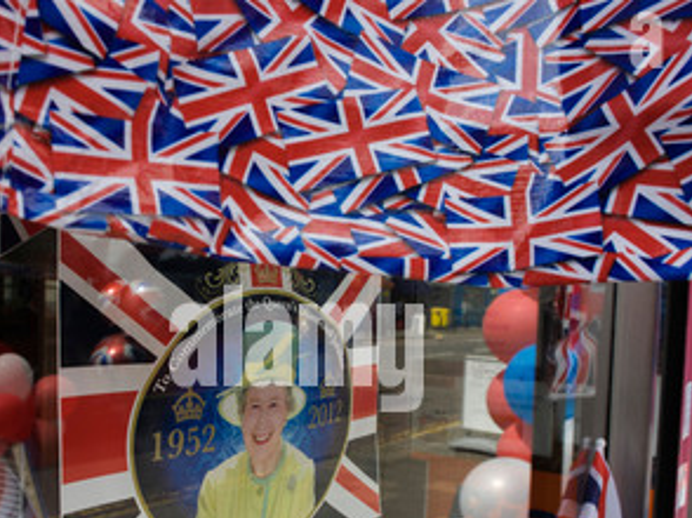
Compute the norm of the vector from the blue balloon at (521, 382) to the white balloon at (497, 505). Give it in meters. Reply in plain English. -> Straight-line distance, the blue balloon at (521, 382) to the white balloon at (497, 505): 0.28 m.
How far does the white balloon at (497, 505) lie from the point of view of this shot, in meters? Reply in plain English. -> Looking through the camera, the white balloon at (497, 505) is about 2.35 m away.
Please report the distance between the lens and the blue balloon at (521, 382). Give it in meters. Reply in plain English. -> Relative to the camera, the blue balloon at (521, 382) sits at a depth of 2.39 m.
